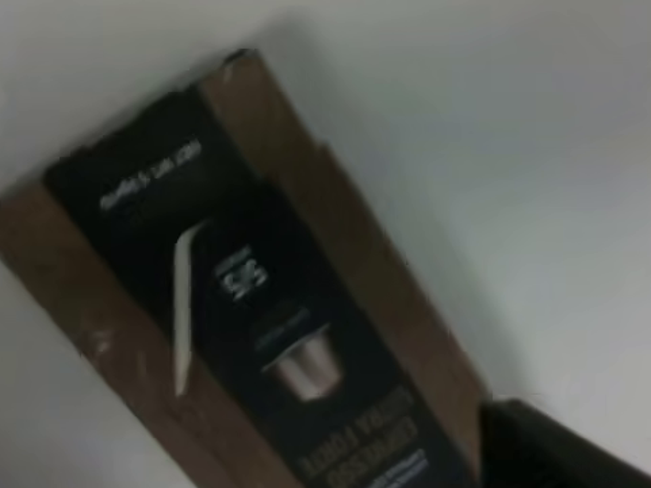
The camera is separated from the point at 371,364 by 20.6 cm.
The photo places the point at 76,45 at a depth of 20.0 cm.
The distance between the lens and the point at 604,371 is 24.7 cm.
The direct distance between the point at 485,239 and the point at 344,95 works out to 5.8 cm.
The point at 344,95 has a depth from the camera of 21.6 cm.
Seen from the camera, the point at 14,283 lies at a depth of 21.0 cm.
Measured point to point, the point at 604,371 and the point at 14,283 are 16.8 cm apart.
The point at 249,485 is at a depth of 20.8 cm.
